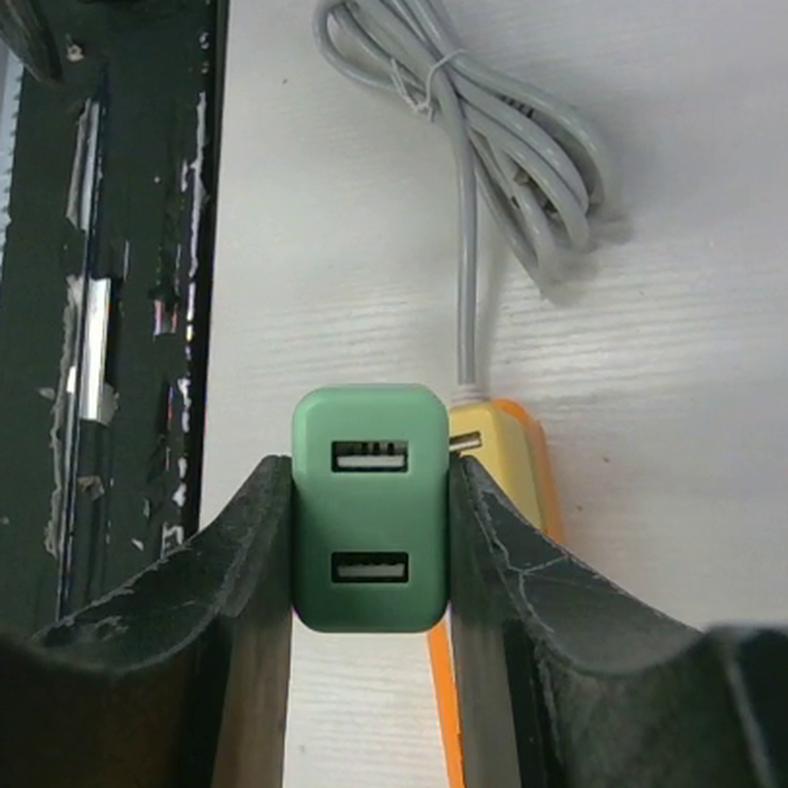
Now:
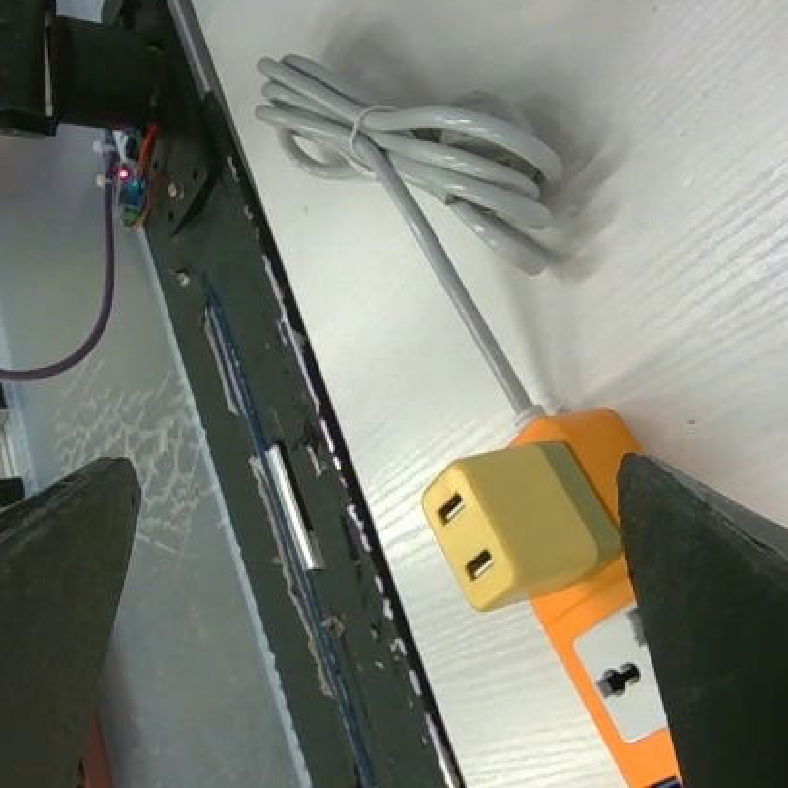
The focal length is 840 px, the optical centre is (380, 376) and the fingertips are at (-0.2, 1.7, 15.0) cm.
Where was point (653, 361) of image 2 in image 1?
[596, 399]
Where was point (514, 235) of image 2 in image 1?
[558, 241]
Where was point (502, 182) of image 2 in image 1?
[574, 195]
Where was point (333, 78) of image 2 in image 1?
[439, 2]
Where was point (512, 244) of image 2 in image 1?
[551, 247]
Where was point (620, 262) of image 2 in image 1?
[604, 310]
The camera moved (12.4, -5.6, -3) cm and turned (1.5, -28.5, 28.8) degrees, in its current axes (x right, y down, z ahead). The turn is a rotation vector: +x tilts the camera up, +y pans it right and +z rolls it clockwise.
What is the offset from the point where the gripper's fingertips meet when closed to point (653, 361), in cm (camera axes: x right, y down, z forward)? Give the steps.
Same point in image 1: (596, 399)
Lens distortion: small
Without the rotation = (596, 399) rotated by (-1.5, 28.5, -28.8) degrees = (1121, 164)
Disparity in x = 1121 - 653 = 468 px
Pixels from centre = 1121 - 380 = 741 px
Depth = (focal length * move right - pixels from centre * move ahead) / disparity = (840 * 12.4 - 741 * (-3)) / 468 = (10416 - (-2223)) / 468 = 12639 / 468 = 27.0 cm
Right of the camera = (x - centre x) * depth / focal length = (653 - 380) * 27.0 / 840 = 8.8 cm
Down from the camera = (y - centre y) * depth / focal length = (361 - 376) * 27.0 / 840 = -0.5 cm
From the fingertips = (right, down, depth) - fingertips = (8.8, -0.5, 27.0) - (-0.2, 1.7, 15.0) = (9.0, -2.2, 12.0) cm
Would the fingertips close on that exact spot? no
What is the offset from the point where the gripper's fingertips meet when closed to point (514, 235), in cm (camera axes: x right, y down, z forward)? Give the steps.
Same point in image 1: (558, 241)
Lens distortion: small
Without the rotation = (558, 241) rotated by (-1.5, 28.5, -28.8) degrees = (952, 27)
Disparity in x = 952 - 514 = 438 px
Pixels from centre = 952 - 380 = 572 px
Depth = (focal length * move right - pixels from centre * move ahead) / disparity = (840 * 12.4 - 572 * (-3)) / 438 = (10416 - (-1716)) / 438 = 12132 / 438 = 27.7 cm
Right of the camera = (x - centre x) * depth / focal length = (514 - 380) * 27.7 / 840 = 4.4 cm
Down from the camera = (y - centre y) * depth / focal length = (235 - 376) * 27.7 / 840 = -4.6 cm
From the fingertips = (right, down, depth) - fingertips = (4.4, -4.6, 27.7) - (-0.2, 1.7, 15.0) = (4.6, -6.3, 12.7) cm
Would the fingertips close on that exact spot? no
